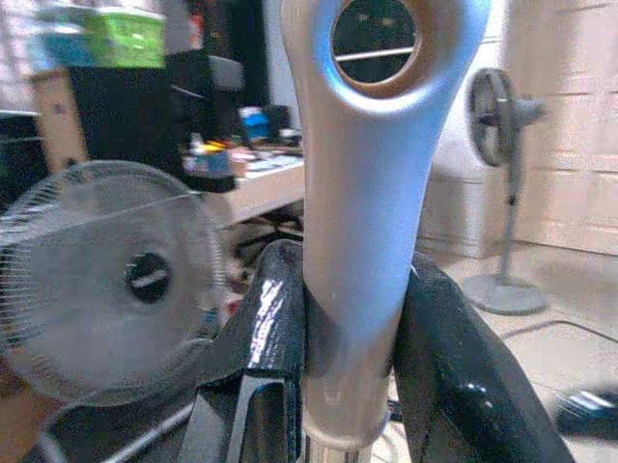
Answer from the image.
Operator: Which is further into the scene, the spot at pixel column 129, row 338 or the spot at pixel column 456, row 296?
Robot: The spot at pixel column 129, row 338.
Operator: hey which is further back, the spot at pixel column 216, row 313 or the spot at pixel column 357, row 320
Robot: The spot at pixel column 216, row 313.
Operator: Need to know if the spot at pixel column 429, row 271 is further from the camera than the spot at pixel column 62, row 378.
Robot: No.
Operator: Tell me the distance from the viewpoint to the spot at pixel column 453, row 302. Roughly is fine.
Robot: Roughly 69 mm.
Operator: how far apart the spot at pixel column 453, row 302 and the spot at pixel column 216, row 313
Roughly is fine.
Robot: Roughly 932 mm.
